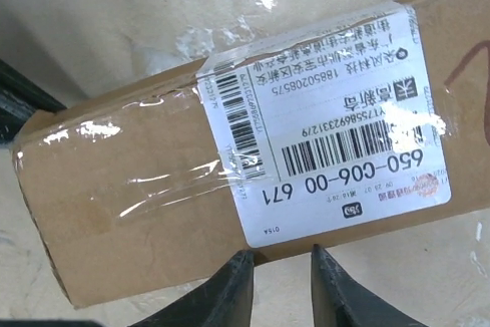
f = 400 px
Input: Determine the physical width of the white label located at [326, 126].
A) 7 cm
B) 14 cm
C) 29 cm
Output: A
Input: Where along the depth axis is the white label located at [326, 126], counting from the camera?
A) 13 cm
B) 6 cm
Output: A
Input: Let me know the depth of the box located at [129, 185].
A) 14 cm
B) 8 cm
Output: A
